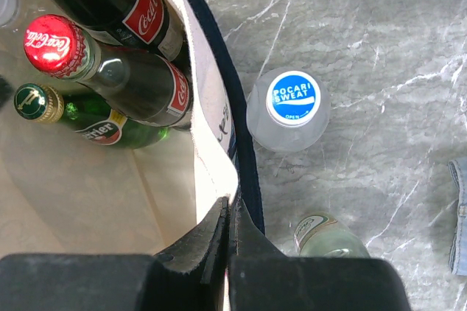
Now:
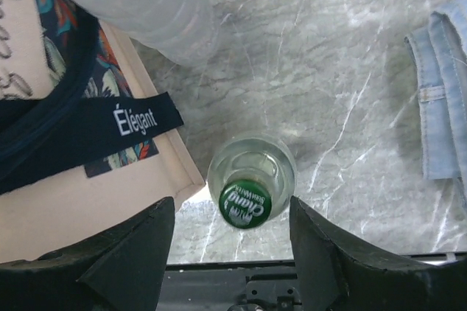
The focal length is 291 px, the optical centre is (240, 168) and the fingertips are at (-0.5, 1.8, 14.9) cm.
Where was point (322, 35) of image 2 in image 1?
[384, 146]
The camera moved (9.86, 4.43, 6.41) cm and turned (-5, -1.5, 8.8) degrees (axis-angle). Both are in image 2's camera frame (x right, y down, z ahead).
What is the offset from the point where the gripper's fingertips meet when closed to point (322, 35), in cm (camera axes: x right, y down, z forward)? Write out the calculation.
In image 1: (384, 146)
Lens distortion: small
Corrected for the turn = (384, 146) rotated by (5, 1.5, -8.8) degrees = (388, 97)
Shift in x = 388 - 322 = 66 px
Pixels from centre = 388 - 240 = 148 px
Depth = (focal length * move right - pixels from centre * move ahead) / shift = (291 * 9.86 - 148 * 6.41) / 66 = (2869.26 - 948.68) / 66 = 1920.58 / 66 = 29.1 cm
Right of the camera = (x - centre x) * depth / focal length = (322 - 240) * 29.1 / 291 = 8.2 cm
Down from the camera = (y - centre y) * depth / focal length = (35 - 168) * 29.1 / 291 = -13.3 cm
Offset = (right, down, depth) - fingertips = (8.2, -13.3, 29.1) - (-0.5, 1.8, 14.9) = (8.7, -15.1, 14.2) cm
Between the fingers? no
